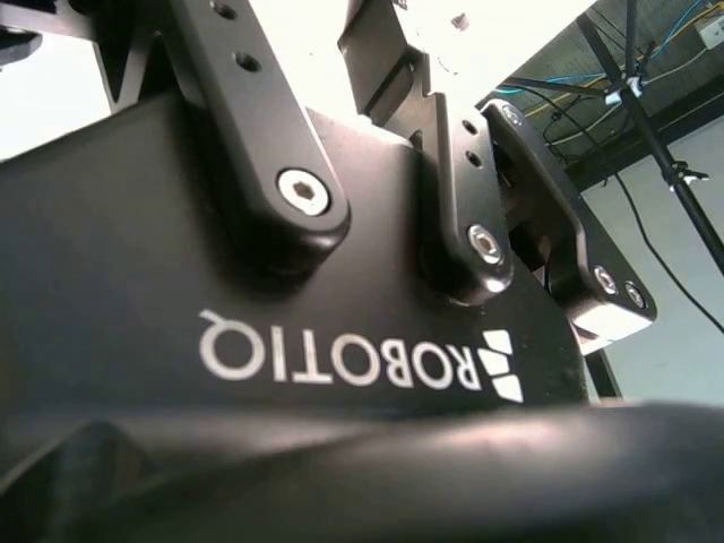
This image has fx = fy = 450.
How far back from the lens is the surface at <518, 35>?
A. 80 mm
B. 162 mm
C. 19 mm
D. 39 mm
B. 162 mm
What is the distance between the camera and the surface at <201, 184>?
A. 73 mm
B. 107 mm
A. 73 mm
What is the depth value of the surface at <690, 283>?
A. 1268 mm
B. 2238 mm
A. 1268 mm
Give me the range from the camera to the surface at <416, 109>.
A. 82 mm
B. 119 mm
B. 119 mm
